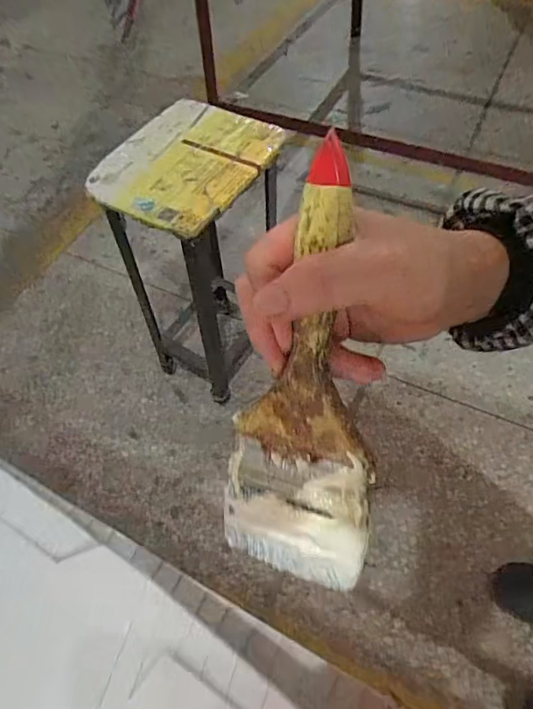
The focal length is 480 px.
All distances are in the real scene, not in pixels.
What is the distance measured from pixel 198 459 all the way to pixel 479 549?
0.60m

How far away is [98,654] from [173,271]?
1204 mm

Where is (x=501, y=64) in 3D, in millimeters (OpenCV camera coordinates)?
(949, -1171, 1920)

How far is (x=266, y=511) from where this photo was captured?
237 mm

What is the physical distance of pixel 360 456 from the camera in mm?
211

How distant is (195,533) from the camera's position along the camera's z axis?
0.97 meters

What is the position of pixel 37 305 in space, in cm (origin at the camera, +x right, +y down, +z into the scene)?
(-60.9, -12.9, 128.2)

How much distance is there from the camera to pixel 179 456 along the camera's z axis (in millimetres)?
1054

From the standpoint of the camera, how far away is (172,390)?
3.777 ft

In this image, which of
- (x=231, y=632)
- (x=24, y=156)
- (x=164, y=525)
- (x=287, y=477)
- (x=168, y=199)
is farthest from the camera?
(x=24, y=156)

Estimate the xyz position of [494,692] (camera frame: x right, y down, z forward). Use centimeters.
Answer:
(38.4, 57.2, 80.0)

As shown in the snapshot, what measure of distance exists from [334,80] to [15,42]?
4.149 ft

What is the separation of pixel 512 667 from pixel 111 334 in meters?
1.09

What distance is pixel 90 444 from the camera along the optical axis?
106.6cm

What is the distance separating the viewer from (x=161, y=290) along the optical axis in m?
1.31

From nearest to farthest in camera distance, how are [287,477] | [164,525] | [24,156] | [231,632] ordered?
[287,477] < [231,632] < [164,525] < [24,156]

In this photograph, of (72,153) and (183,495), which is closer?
(183,495)

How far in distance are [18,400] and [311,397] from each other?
3.578 feet

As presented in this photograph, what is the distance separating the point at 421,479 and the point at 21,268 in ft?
3.87

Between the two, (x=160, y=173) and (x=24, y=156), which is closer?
(x=160, y=173)

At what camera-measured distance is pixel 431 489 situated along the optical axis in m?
1.00

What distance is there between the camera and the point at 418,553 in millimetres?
936
